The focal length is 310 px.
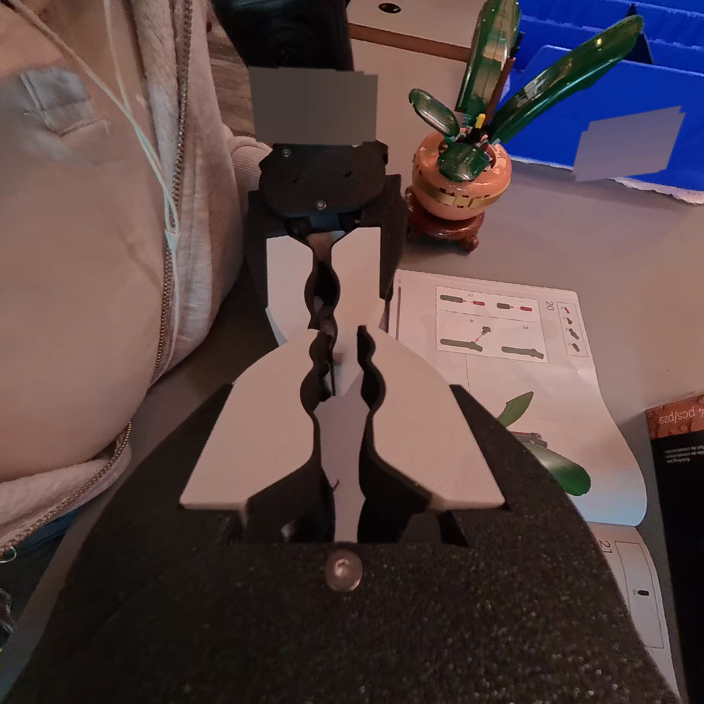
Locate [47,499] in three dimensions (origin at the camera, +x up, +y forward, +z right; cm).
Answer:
(-7.4, 15.0, -15.2)

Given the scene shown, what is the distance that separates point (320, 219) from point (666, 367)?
31.7cm

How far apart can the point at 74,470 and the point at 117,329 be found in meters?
0.080

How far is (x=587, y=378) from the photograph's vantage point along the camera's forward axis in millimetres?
261

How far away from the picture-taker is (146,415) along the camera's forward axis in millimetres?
220

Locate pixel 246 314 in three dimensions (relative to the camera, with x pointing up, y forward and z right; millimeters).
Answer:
(32, 260, -89)

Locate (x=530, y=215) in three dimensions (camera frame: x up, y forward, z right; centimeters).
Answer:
(14.7, 34.1, 19.2)

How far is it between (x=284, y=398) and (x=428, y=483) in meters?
0.044

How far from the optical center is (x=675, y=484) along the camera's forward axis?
21.7 centimetres

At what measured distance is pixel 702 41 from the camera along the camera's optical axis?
0.399m

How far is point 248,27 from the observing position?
4.27 inches

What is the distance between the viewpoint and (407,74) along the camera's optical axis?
440mm

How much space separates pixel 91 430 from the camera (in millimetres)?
168

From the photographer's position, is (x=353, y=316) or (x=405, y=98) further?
(x=405, y=98)

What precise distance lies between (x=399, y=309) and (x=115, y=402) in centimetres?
21.4

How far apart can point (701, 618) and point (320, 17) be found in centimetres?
35.3

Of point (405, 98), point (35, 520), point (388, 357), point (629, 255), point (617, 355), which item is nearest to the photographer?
point (388, 357)

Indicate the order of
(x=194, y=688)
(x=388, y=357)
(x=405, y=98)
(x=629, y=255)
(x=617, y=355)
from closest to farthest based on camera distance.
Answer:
1. (x=194, y=688)
2. (x=388, y=357)
3. (x=617, y=355)
4. (x=629, y=255)
5. (x=405, y=98)

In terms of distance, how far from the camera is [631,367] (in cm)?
27.0

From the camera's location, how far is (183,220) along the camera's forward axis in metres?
0.181

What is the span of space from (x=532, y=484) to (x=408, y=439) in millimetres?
28

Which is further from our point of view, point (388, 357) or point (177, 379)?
point (177, 379)
